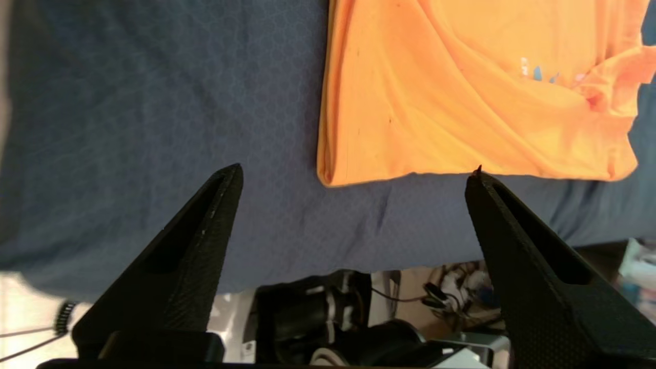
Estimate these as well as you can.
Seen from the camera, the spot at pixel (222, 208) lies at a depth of 9.8 cm.
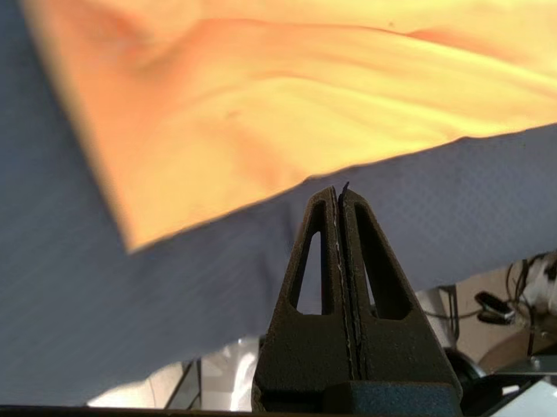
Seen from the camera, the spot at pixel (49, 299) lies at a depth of 15.7 cm.
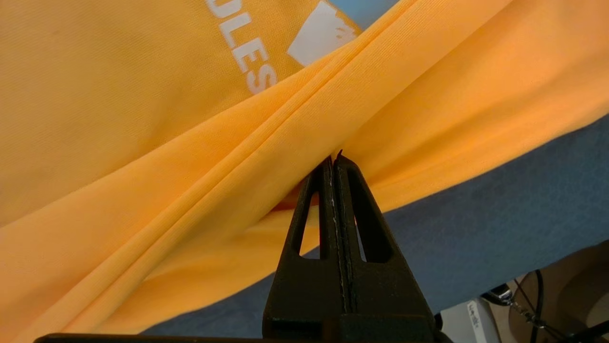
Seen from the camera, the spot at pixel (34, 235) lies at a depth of 12.0 cm.
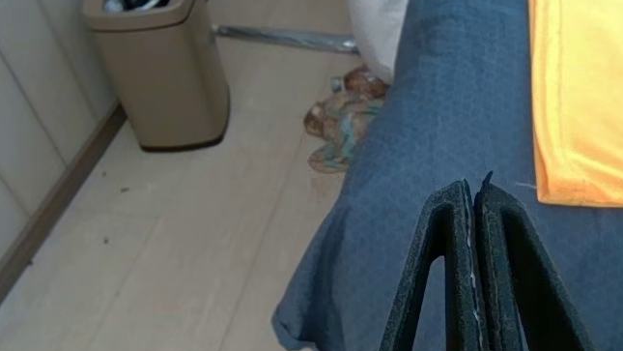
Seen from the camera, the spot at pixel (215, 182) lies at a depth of 115.3 cm.
